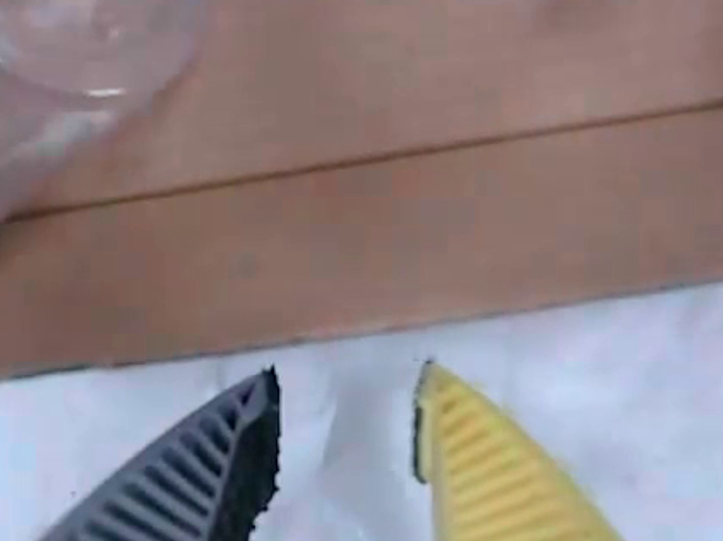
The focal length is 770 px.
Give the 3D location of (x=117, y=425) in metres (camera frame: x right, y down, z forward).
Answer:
(-0.047, 0.030, 0.147)

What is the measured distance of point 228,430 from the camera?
114 millimetres

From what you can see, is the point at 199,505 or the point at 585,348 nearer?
the point at 199,505

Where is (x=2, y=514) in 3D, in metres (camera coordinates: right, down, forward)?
(-0.073, 0.050, 0.156)

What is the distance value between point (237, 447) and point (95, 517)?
22mm

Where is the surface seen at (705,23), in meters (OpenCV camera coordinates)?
(0.051, -0.037, 0.118)

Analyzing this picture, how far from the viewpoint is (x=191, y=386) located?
5.65 inches

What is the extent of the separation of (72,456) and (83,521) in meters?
0.062

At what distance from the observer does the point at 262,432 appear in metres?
0.118

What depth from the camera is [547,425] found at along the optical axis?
5.74 inches

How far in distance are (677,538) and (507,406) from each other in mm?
47

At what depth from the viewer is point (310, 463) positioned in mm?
150

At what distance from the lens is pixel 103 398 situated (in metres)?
0.145

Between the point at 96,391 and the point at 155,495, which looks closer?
the point at 155,495

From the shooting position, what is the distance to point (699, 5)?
4.62 inches

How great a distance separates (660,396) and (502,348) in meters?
0.031

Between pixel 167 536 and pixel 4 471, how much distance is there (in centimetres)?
7.6

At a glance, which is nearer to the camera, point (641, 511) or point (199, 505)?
point (199, 505)

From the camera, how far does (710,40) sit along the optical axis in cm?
11.9

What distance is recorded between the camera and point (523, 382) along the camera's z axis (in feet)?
0.466
